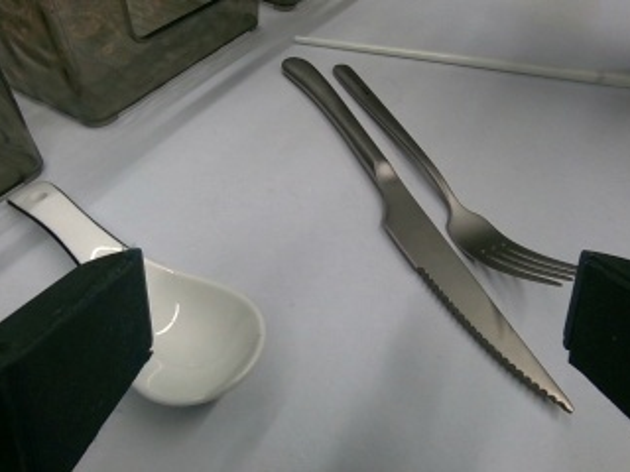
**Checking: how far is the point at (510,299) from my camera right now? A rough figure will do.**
0.18 m

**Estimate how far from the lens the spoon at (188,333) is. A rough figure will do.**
0.15 m

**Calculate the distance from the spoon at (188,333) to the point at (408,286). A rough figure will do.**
0.09 m

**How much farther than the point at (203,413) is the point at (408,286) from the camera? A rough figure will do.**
0.04 m

